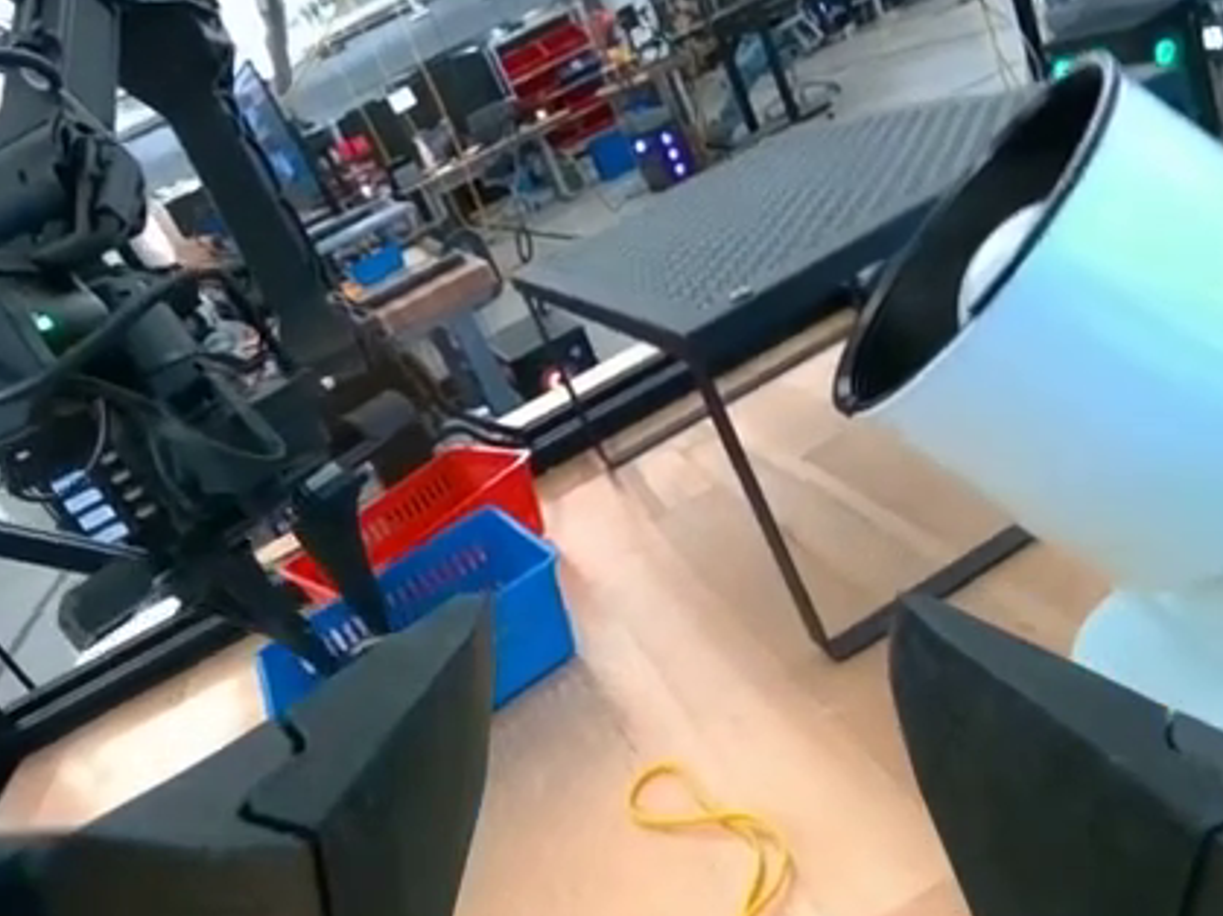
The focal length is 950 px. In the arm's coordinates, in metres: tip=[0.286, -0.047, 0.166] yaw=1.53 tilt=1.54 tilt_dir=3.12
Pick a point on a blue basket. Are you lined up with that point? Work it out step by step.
Blue basket: pixel (485, 555)
Spot straight below the gripper: below the picture
Gap right in the picture ≈ -0.162 m
Gap up in the picture ≈ 0.397 m
Picture right, in the arm's axes = (cos(yaw), sin(yaw)) = (cos(1.53), sin(1.53)) = (0.041, 0.999)
Picture up, in the arm's axes = (-sin(yaw), cos(yaw)) = (-0.999, 0.041)
Move = gap right × picture right + gap up × picture up = -0.162 × (0.041, 0.999) + 0.397 × (-0.999, 0.041) = (-0.403, -0.146) m
New position = tip + move = (0.286, -0.047) + (-0.403, -0.146) = (-0.117, -0.193) m
Length of the move = √((-0.403)² + (-0.146)²) = 0.429 m
Lined up (within 0.02 m)? 0.429 ≥ 0.02, so no
